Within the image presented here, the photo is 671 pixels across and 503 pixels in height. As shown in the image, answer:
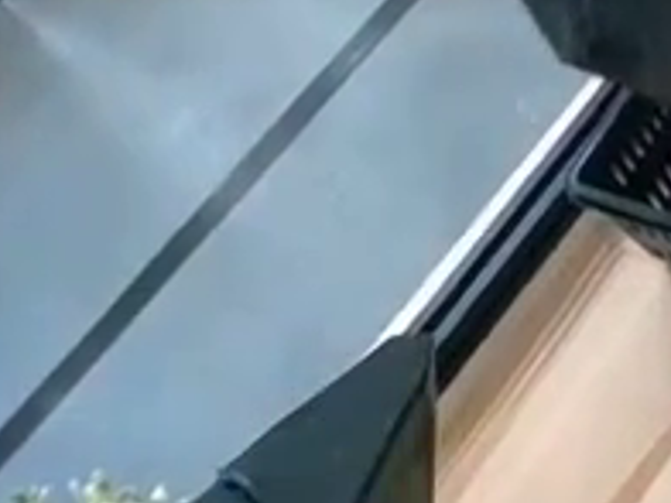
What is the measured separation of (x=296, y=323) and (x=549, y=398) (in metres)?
1.43

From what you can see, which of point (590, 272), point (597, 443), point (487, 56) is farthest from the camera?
point (487, 56)

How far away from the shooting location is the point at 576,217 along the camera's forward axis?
1.498 feet

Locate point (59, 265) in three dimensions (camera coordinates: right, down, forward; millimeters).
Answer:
(-524, 24, 2261)

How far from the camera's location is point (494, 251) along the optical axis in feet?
1.49

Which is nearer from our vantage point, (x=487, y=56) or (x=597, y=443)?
(x=597, y=443)

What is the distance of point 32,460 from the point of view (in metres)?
1.96

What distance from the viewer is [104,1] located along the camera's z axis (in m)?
2.82

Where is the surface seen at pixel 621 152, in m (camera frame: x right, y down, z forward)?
(0.111, -0.038, 0.419)

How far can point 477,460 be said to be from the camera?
0.42 meters

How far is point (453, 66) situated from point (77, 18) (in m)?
1.20

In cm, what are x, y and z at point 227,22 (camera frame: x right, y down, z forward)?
(-22.9, -50.9, 249.3)

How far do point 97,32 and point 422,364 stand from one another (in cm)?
275.0

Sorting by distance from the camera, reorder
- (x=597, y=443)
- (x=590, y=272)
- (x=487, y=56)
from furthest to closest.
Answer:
(x=487, y=56)
(x=590, y=272)
(x=597, y=443)

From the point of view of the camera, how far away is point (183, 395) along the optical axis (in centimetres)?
187.6

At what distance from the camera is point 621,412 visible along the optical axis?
0.40m

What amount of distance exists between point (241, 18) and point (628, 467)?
7.211ft

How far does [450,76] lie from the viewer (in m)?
2.01

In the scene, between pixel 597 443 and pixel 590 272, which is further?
pixel 590 272

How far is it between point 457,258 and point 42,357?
175.1 cm

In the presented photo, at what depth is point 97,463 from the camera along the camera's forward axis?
188.1 centimetres

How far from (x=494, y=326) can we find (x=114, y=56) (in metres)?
2.31
